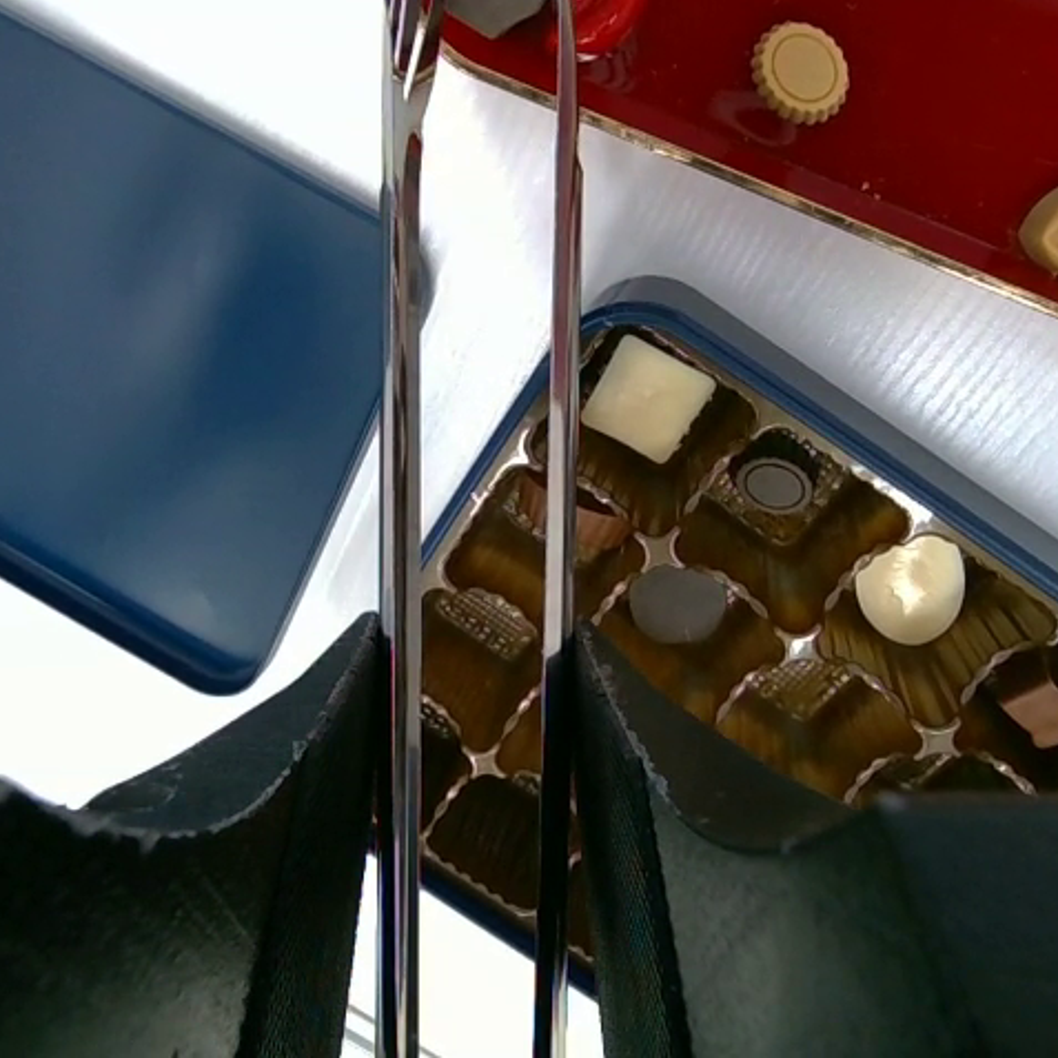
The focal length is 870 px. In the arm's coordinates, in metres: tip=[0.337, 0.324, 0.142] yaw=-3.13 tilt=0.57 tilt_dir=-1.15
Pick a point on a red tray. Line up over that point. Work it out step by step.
Red tray: at (988, 98)
Where the gripper would land: (581, 446)
Offset right in the image ≈ 0.093 m
Offset up in the image ≈ 0.094 m
Image right, in the arm's axes = (cos(yaw), sin(yaw)) = (cos(-3.13), sin(-3.13)) = (-1.000, -0.012)
Image up, in the arm's axes = (-sin(yaw), cos(yaw)) = (0.012, -1.000)
Move = offset right · image right + offset up · image up = 0.093 · (-1.000, -0.012) + 0.094 · (0.012, -1.000) = (-0.092, -0.095) m
New position = tip + move = (0.337, 0.324) + (-0.092, -0.095) = (0.245, 0.229) m
Length of the move = √((-0.092)² + (-0.095)²) = 0.132 m
Lined up to begin with (within 0.02 m)? 0.132 ≥ 0.02, so no
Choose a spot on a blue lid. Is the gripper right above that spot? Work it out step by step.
Blue lid: at (105, 353)
Where the gripper would land: (581, 446)
Offset right in the image ≈ -0.160 m
Offset up in the image ≈ 0.020 m
Image right, in the arm's axes = (cos(yaw), sin(yaw)) = (cos(-3.13), sin(-3.13)) = (-1.000, -0.012)
Image up, in the arm's axes = (-sin(yaw), cos(yaw)) = (0.012, -1.000)
Move = offset right · image right + offset up · image up = -0.160 · (-1.000, -0.012) + 0.020 · (0.012, -1.000) = (0.160, -0.018) m
New position = tip + move = (0.337, 0.324) + (0.160, -0.018) = (0.497, 0.306) m
Length of the move = √(0.160² + (-0.018)²) = 0.161 m
Lined up (within 0.02 m)? 0.161 ≥ 0.02, so no
